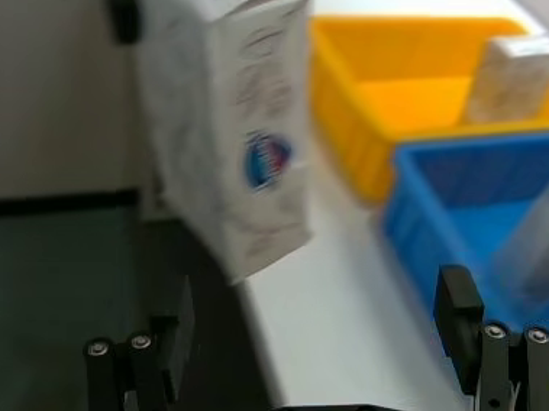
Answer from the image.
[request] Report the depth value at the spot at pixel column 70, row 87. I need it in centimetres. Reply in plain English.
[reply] The spot at pixel column 70, row 87 is at a depth of 107 cm.
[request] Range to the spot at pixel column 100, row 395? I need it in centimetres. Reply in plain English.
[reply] From the viewpoint of this photo, the spot at pixel column 100, row 395 is 14 cm away.
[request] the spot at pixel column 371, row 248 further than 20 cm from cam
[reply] yes
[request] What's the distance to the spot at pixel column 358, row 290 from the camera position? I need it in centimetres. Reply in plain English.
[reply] The estimated depth of the spot at pixel column 358, row 290 from the camera is 42 cm.
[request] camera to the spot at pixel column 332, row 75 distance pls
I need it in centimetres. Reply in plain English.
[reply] The spot at pixel column 332, row 75 sits 50 cm from the camera.
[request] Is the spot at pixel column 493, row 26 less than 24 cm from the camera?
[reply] no
